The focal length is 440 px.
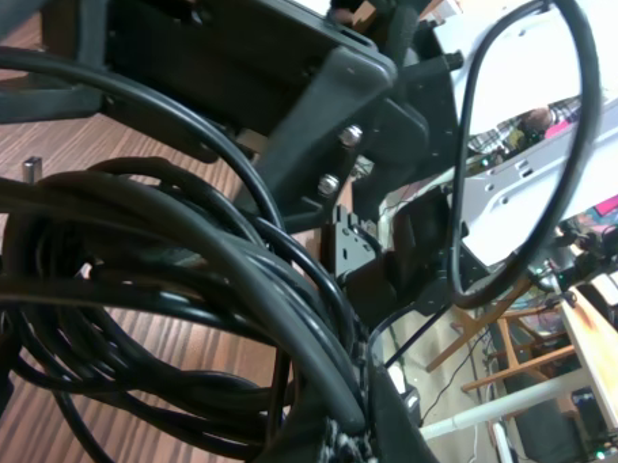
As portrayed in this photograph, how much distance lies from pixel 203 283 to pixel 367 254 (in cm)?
42.6

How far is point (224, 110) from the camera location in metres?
0.162

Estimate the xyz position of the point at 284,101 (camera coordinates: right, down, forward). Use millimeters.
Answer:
(-8, -45, 155)

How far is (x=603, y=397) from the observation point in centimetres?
118.4

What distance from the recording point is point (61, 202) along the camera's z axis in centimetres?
8.9

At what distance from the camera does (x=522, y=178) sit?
1.026 ft

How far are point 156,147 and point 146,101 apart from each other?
11.65 inches

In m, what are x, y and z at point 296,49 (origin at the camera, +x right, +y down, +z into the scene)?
(-0.004, -0.057, 0.139)

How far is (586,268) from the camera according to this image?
1.409 m

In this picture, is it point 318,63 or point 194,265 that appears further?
point 318,63

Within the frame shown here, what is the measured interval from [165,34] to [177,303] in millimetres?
101

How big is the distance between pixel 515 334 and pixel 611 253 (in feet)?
5.117

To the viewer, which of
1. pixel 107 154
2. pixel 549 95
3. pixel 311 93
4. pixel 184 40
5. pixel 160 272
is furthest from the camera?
pixel 107 154

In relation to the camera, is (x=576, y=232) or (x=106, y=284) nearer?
(x=106, y=284)

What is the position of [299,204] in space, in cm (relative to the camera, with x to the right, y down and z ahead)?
(-0.3, -0.9, 15.0)

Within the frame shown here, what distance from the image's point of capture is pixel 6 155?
0.977ft

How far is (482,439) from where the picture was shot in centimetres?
215.3

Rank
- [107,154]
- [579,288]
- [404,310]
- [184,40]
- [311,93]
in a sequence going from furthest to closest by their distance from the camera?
[579,288] → [404,310] → [107,154] → [184,40] → [311,93]

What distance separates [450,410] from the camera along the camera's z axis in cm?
213.7

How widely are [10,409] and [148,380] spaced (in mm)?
160

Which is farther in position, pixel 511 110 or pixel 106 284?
pixel 511 110

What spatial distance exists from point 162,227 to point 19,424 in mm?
211

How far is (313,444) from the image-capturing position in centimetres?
6.1
